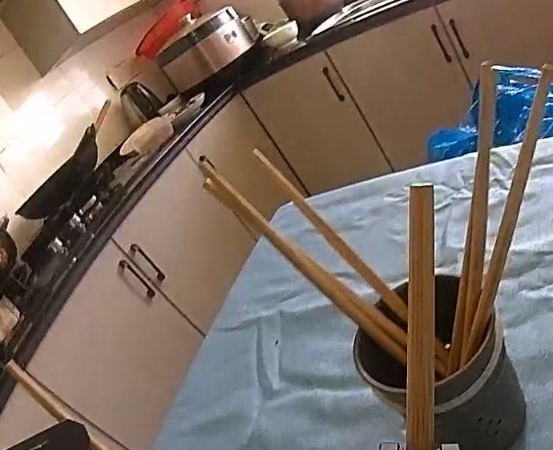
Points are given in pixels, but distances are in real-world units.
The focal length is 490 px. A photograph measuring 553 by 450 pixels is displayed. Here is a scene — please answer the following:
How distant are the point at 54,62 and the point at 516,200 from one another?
1783mm

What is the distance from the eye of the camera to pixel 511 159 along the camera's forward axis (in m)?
0.493

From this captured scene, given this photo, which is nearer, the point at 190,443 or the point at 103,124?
the point at 190,443

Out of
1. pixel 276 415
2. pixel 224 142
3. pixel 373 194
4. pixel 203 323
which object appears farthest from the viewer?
pixel 224 142

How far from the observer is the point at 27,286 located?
1187 mm

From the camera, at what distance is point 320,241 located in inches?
23.02

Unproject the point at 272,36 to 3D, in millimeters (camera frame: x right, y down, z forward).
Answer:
(-49, -678, 1695)

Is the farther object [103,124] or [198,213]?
[103,124]

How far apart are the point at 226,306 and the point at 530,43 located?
113.2cm

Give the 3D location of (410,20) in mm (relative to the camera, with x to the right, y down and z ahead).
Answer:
(343, -603, 1305)

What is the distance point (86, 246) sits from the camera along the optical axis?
44.76 inches

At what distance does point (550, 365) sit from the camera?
28.2cm

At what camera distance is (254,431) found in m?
0.402

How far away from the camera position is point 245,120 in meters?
1.676

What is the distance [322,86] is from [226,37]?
39.0cm

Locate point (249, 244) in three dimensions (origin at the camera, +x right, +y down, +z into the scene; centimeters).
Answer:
(-8.5, 5.9, 157.0)

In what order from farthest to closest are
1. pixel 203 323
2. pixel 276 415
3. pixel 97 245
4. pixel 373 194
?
1. pixel 203 323
2. pixel 97 245
3. pixel 373 194
4. pixel 276 415

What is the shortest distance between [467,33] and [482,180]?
1.230m

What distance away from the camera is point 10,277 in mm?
1129

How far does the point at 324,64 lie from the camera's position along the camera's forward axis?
150.2 centimetres

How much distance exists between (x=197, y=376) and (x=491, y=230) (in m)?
0.342

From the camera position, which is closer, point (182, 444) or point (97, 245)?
point (182, 444)

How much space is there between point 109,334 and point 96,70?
1.220 meters
